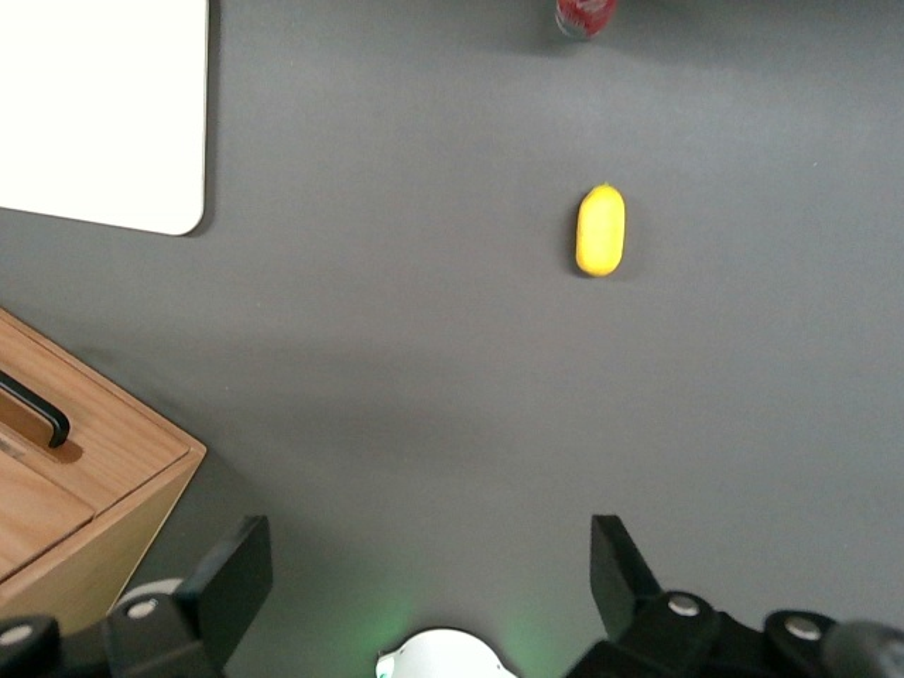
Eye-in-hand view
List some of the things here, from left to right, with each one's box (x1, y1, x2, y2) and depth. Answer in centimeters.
1. wooden drawer box: [0, 309, 205, 633], 47.9 cm
2. white rectangular board: [0, 0, 209, 234], 56.7 cm
3. yellow capsule-shaped object: [576, 185, 626, 277], 50.6 cm

